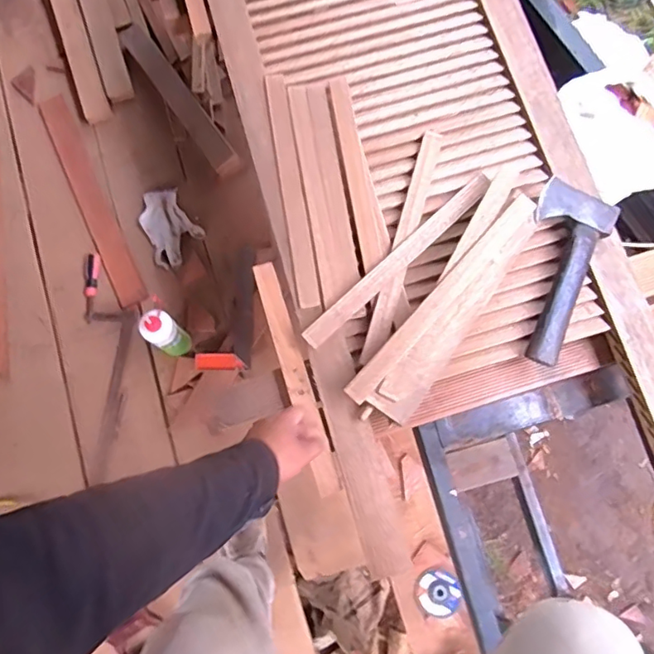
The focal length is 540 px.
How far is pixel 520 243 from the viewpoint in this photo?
0.799 meters

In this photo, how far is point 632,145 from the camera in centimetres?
159.8

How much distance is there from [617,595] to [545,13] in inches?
77.92

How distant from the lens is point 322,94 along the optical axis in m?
0.893

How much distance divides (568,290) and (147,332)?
776 millimetres

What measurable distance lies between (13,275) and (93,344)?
0.256 metres

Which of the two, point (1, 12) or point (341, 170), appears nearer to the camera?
point (341, 170)

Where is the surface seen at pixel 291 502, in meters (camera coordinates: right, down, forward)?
(-0.079, 0.397, 1.206)

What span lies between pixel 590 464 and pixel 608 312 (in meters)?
1.316

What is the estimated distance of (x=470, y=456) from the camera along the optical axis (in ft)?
4.011

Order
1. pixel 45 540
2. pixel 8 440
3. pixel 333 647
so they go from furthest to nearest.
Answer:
pixel 333 647
pixel 8 440
pixel 45 540

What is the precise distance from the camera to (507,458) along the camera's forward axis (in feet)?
3.972

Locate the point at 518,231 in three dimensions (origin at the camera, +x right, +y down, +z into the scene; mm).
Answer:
(284, -142, 795)

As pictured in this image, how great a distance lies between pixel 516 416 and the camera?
0.857 meters

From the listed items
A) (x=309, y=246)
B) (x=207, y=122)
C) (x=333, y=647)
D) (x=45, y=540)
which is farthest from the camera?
(x=333, y=647)

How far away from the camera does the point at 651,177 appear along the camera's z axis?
5.323 feet

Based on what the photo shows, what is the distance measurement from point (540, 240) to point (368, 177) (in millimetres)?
285

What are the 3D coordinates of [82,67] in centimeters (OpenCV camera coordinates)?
(-62.7, -66.5, 139.3)

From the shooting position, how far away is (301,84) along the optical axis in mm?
898

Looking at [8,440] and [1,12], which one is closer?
[8,440]

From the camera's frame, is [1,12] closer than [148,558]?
No

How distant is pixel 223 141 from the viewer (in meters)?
1.337

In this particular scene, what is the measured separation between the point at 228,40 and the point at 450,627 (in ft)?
4.014
